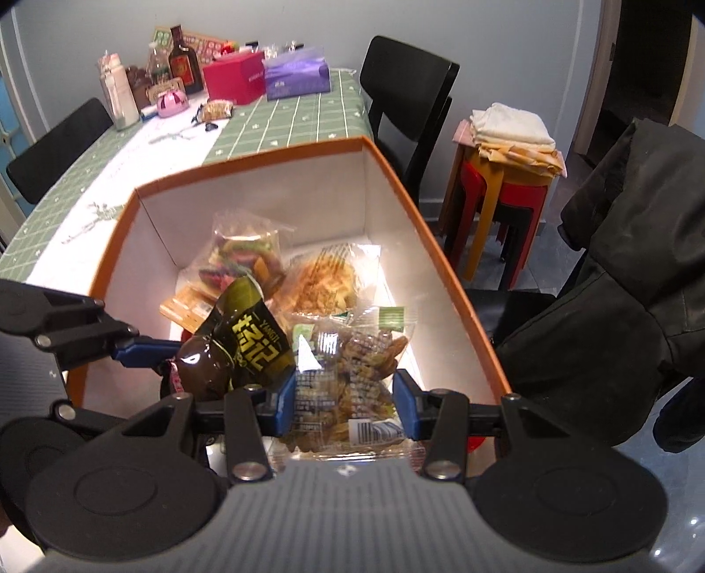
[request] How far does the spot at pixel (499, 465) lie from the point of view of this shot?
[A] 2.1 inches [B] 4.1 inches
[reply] A
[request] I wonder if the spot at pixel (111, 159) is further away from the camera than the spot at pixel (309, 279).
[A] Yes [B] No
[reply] A
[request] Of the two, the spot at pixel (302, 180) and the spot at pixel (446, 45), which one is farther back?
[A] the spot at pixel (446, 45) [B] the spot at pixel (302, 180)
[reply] A
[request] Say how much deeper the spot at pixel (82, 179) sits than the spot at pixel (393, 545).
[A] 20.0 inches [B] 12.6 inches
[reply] A
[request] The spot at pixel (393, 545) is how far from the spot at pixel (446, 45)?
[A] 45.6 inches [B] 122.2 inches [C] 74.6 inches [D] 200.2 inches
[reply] A
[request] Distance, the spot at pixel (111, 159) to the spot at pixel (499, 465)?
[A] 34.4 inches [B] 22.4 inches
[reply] A
